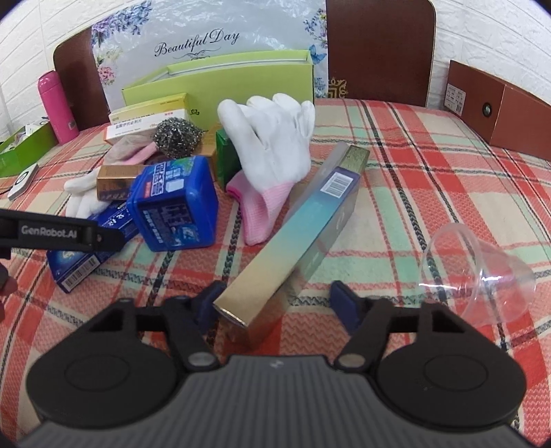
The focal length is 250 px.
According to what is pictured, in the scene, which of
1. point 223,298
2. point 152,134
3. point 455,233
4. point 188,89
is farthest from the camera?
point 188,89

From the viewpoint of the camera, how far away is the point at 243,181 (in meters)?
0.193

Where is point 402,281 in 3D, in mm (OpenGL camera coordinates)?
(91, -42, -165)

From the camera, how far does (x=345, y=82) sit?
419 mm

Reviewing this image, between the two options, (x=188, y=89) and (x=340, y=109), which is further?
(x=340, y=109)

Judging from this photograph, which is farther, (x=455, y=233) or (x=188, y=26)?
(x=188, y=26)

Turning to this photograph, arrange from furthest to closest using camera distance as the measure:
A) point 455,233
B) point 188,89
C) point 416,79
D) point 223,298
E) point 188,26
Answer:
point 416,79
point 188,26
point 188,89
point 455,233
point 223,298

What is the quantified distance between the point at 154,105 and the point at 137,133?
60 millimetres

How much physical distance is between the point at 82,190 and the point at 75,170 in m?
0.160

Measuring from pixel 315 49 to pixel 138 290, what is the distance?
0.454 m

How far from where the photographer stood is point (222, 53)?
1.291 feet

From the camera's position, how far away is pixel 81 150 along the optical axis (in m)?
0.376

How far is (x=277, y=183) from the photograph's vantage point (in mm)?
183

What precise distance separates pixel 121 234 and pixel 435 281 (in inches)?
9.64

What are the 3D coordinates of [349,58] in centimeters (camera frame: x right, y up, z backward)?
(13.4, 30.0, -38.5)

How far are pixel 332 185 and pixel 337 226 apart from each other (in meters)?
0.031

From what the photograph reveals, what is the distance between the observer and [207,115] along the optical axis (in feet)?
1.079

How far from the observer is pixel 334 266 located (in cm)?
17.9

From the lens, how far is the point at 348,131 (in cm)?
32.6

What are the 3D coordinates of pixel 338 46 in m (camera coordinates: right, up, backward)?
(0.112, 0.317, -0.372)

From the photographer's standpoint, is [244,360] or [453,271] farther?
[453,271]

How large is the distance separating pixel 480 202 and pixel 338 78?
0.335 meters

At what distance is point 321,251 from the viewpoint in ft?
0.559
